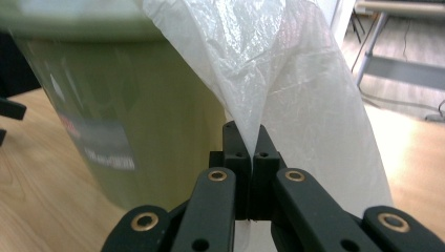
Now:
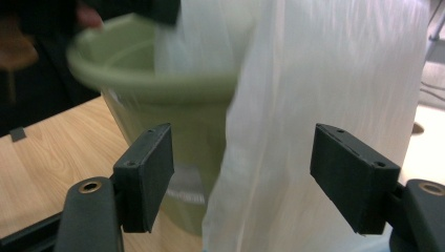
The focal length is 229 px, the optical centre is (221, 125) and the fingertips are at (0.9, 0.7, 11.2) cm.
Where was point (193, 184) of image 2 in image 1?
[121, 146]
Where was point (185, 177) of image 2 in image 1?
[111, 138]
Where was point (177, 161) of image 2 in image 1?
[97, 116]
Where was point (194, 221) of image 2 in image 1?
[129, 195]
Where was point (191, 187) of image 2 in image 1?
[120, 150]
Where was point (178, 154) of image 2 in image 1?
[99, 109]
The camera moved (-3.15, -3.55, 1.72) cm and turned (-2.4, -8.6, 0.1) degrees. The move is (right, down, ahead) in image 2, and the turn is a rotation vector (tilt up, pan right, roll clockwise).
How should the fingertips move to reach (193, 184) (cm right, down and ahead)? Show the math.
Same point in image 1: (121, 146)
Lens distortion: small
With the camera's turn undone = (121, 146) rotated by (2.4, 8.6, -0.1) degrees = (160, 136)
Shift in y = 136 - 184 = -48 px
Pixels from centre = 136 - 125 = 11 px
Depth = (focal length · move down - pixels from centre · move ahead) / shift = (229 · (-3.55) - 11 · 1.72) / (-48) = (-812.95 - 18.92) / (-48) = -831.87 / (-48) = 17.3 cm
Right of the camera = (x - centre x) · depth / focal length = (193 - 221) · 17.3 / 229 = -2.1 cm
Down from the camera = (y - centre y) · depth / focal length = (184 - 125) · 17.3 / 229 = 4.5 cm
From the fingertips = (right, down, depth) - fingertips = (-2.1, 4.5, 17.3) - (0.9, 0.7, 11.2) = (-3.0, 3.8, 6.1) cm
Would the fingertips close on that exact spot? no
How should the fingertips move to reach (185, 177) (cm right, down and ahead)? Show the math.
Same point in image 1: (111, 138)
Lens distortion: small
With the camera's turn undone = (111, 138) rotated by (2.4, 8.6, -0.1) degrees = (151, 128)
Shift in y = 128 - 177 = -49 px
Pixels from centre = 128 - 125 = 3 px
Depth = (focal length · move down - pixels from centre · move ahead) / shift = (229 · (-3.55) - 3 · 1.72) / (-49) = (-812.95 - 5.16) / (-49) = -818.11 / (-49) = 16.7 cm
Right of the camera = (x - centre x) · depth / focal length = (185 - 221) · 16.7 / 229 = -2.6 cm
Down from the camera = (y - centre y) · depth / focal length = (177 - 125) · 16.7 / 229 = 3.8 cm
From the fingertips = (right, down, depth) - fingertips = (-2.6, 3.8, 16.7) - (0.9, 0.7, 11.2) = (-3.5, 3.1, 5.5) cm
Would the fingertips close on that exact spot? no
